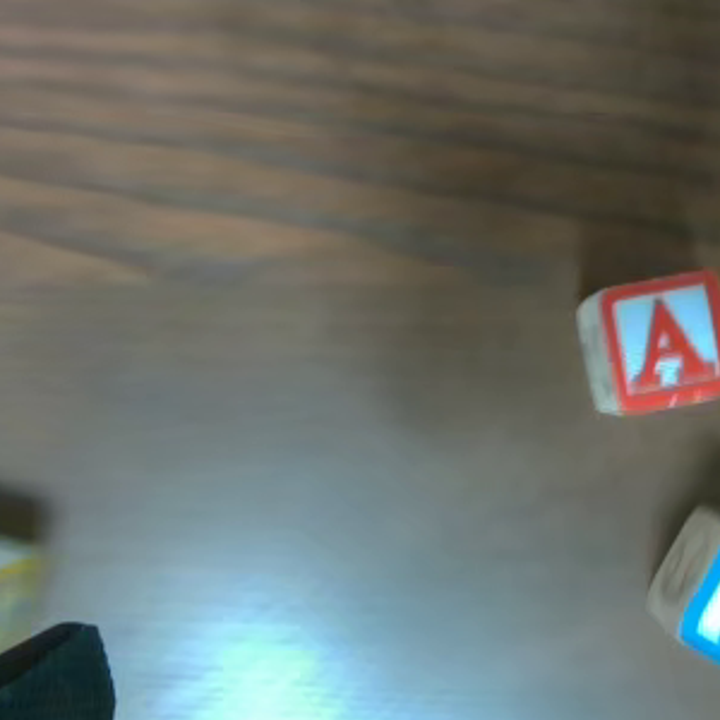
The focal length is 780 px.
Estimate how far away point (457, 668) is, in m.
0.215
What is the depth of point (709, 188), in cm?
21.5
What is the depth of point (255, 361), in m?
0.214
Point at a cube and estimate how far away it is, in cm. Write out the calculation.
Pixel: (654, 327)
Opposite edges: (645, 281), (668, 406)
Apparent size = √((668 − 645)² + (406 − 281)²) = 127 px
Actual size ≈ 3.0 cm
Distance = focal length × actual size ÷ apparent size = 780 × 3.0 ÷ 127 = 18.4 cm
